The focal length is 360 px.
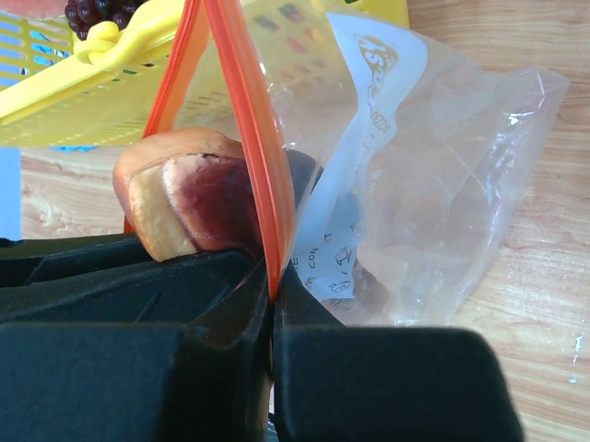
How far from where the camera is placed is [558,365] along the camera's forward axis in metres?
0.299

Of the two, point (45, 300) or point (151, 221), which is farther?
point (151, 221)

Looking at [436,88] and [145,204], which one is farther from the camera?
[436,88]

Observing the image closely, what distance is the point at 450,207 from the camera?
326mm

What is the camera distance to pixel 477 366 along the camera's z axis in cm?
3.1

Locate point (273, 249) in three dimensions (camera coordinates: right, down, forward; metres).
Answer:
(-0.006, 0.010, 0.113)

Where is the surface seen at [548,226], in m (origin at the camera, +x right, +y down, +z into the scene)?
(0.212, 0.006, 0.294)

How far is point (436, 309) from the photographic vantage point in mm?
338

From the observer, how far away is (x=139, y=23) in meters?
0.152

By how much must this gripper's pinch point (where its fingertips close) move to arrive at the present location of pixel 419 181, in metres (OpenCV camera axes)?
(0.125, -0.054, 0.184)

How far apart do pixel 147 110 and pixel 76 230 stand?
358mm

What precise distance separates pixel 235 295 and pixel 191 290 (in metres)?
0.035

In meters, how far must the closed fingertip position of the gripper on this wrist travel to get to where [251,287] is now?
0.043

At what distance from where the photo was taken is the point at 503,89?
0.978 feet

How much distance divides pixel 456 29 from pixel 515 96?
0.079 meters

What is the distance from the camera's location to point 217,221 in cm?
13.5

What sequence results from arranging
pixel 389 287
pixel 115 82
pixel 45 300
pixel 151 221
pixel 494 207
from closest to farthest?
pixel 45 300, pixel 151 221, pixel 115 82, pixel 494 207, pixel 389 287

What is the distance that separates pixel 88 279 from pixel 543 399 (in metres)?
0.366

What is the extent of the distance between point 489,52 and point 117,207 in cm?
49.3

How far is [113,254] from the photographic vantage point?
13.5cm

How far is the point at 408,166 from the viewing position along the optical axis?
0.335 metres

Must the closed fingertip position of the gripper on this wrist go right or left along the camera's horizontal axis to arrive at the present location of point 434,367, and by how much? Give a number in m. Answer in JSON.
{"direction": "right", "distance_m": 0.019}

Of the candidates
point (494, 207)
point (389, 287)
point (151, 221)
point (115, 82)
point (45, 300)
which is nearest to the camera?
point (45, 300)

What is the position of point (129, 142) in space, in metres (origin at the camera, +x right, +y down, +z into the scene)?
(-0.211, -0.099, 0.463)

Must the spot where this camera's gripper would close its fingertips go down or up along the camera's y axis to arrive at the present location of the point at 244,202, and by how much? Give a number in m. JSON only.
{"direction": "up", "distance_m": 0.026}

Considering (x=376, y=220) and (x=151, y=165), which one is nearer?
(x=151, y=165)
